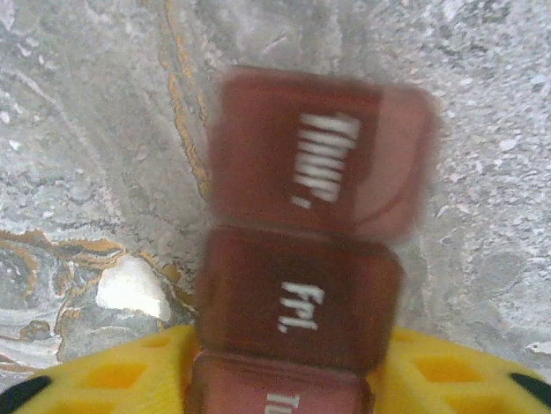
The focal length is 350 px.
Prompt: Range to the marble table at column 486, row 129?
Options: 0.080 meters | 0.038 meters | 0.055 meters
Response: 0.080 meters

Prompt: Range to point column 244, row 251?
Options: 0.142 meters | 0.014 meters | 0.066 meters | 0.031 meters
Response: 0.066 meters

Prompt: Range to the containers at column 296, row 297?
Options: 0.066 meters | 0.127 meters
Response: 0.066 meters

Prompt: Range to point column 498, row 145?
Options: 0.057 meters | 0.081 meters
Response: 0.081 meters

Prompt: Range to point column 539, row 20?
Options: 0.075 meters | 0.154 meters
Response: 0.075 meters

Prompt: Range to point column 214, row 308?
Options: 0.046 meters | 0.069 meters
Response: 0.069 meters

